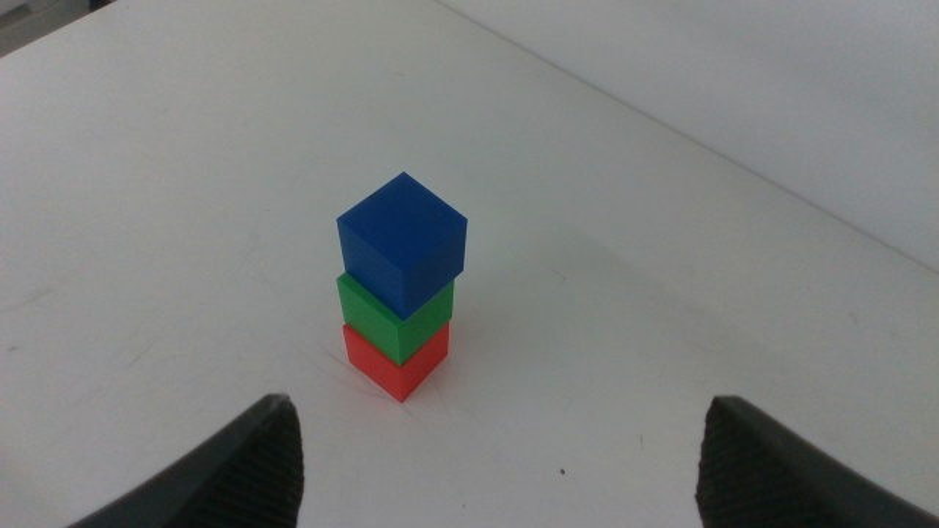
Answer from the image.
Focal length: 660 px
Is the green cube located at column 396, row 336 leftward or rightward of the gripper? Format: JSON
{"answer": "left"}
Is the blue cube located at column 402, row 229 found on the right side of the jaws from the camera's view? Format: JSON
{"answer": false}
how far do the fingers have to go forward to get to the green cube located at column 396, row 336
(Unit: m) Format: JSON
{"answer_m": 0.243}
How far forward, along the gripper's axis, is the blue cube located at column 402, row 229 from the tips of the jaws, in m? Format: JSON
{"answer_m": 0.232}
